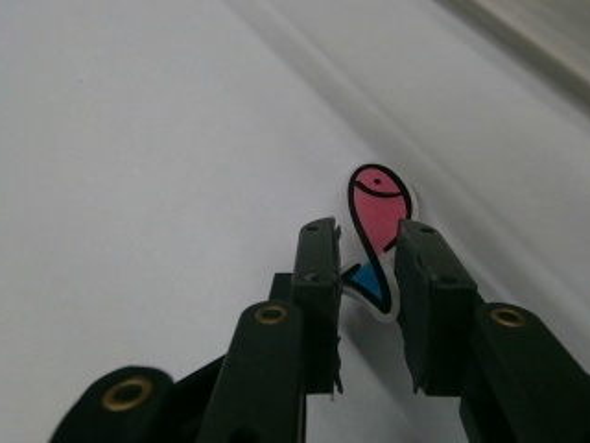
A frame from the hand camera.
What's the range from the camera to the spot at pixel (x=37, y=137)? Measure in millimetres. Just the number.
164
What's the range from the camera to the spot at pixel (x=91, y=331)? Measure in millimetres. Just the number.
128
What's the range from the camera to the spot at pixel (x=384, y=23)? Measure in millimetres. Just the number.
161
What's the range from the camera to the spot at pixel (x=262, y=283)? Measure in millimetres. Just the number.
125
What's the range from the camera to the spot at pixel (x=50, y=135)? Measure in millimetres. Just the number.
163
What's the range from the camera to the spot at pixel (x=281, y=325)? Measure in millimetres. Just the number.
66
